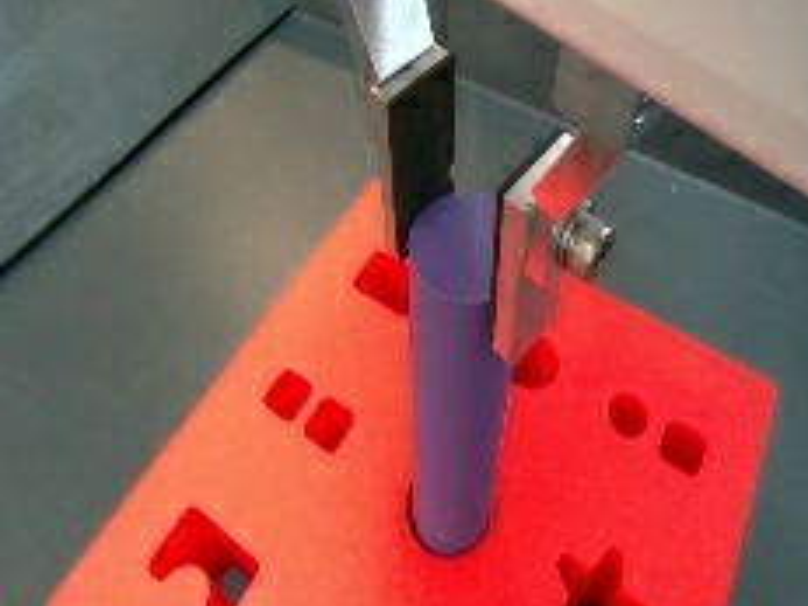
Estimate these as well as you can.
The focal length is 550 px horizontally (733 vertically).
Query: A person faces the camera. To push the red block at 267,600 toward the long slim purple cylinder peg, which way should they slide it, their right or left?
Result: Left.
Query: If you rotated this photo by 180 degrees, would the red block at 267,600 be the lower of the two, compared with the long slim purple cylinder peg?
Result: No.
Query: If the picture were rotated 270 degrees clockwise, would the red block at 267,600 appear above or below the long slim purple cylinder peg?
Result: Below.
